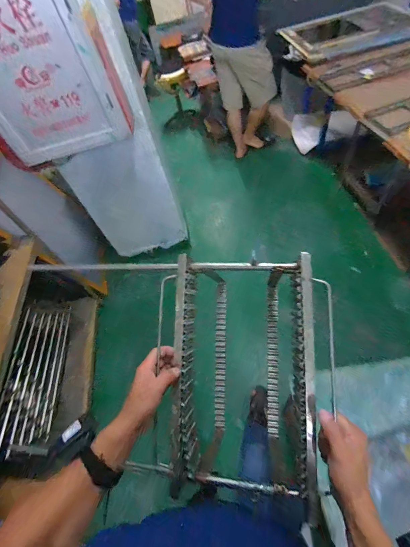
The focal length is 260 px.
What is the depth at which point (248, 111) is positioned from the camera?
7.607ft

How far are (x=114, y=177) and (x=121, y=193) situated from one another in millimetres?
111

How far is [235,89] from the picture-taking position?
2217 millimetres

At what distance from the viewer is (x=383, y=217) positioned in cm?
168.9

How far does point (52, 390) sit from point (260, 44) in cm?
263.9

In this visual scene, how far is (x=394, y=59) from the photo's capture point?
1.502 meters

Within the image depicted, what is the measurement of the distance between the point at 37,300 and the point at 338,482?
1.358 metres

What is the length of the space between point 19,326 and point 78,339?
0.648m

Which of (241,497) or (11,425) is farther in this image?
(11,425)

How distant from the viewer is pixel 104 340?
1.718 m

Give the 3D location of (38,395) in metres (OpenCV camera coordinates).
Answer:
(-0.747, 0.545, 1.179)

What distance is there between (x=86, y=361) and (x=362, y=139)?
2.411 meters

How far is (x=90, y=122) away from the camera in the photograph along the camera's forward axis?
1090mm

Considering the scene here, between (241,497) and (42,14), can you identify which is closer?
(241,497)

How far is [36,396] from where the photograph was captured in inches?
45.96

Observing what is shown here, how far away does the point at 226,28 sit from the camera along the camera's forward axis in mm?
1958

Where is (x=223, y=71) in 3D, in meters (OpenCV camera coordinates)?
(0.158, -1.690, 2.202)

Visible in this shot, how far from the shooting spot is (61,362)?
4.480ft

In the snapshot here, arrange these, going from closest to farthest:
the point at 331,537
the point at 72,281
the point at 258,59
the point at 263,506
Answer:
the point at 331,537, the point at 263,506, the point at 72,281, the point at 258,59

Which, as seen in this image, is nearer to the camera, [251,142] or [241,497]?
[241,497]

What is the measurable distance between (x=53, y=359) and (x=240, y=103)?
93.34 inches

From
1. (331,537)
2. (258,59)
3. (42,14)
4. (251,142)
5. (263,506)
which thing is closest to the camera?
(331,537)

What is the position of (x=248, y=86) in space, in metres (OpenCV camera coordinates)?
(0.360, -1.536, 2.169)
